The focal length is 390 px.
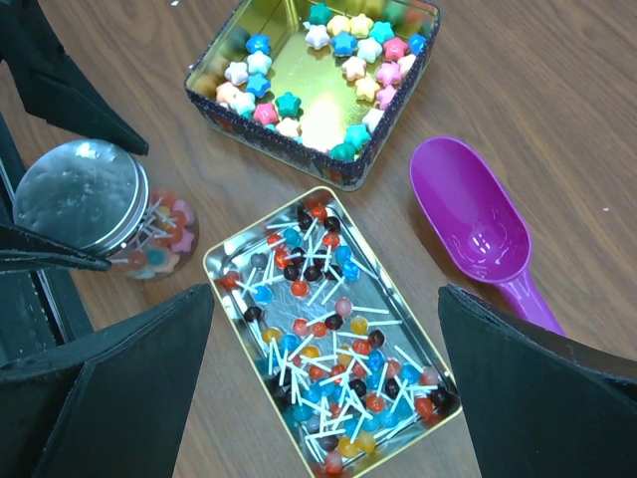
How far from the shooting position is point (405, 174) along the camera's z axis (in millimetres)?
354

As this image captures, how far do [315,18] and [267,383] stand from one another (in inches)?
13.39

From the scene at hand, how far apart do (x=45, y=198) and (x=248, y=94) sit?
7.57 inches

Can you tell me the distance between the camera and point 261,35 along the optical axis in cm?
38.6

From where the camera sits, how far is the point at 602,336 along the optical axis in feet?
1.007

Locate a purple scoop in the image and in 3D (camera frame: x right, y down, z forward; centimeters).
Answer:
(473,219), at (12.0, -2.1, 32.0)

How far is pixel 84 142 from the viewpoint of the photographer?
268 millimetres

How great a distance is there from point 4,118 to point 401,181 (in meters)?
0.415

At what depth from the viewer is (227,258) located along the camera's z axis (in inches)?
12.79

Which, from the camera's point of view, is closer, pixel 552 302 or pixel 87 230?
pixel 87 230

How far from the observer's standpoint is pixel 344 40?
14.59 inches

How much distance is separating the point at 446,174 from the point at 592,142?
15.2 centimetres

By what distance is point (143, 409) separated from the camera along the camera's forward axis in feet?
0.311

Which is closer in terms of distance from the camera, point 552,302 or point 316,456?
point 316,456

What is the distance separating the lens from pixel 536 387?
0.079 meters

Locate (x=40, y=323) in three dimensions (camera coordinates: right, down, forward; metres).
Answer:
(-0.255, 0.069, 0.344)

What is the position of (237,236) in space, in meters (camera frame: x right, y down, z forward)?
(-0.068, -0.007, 0.301)
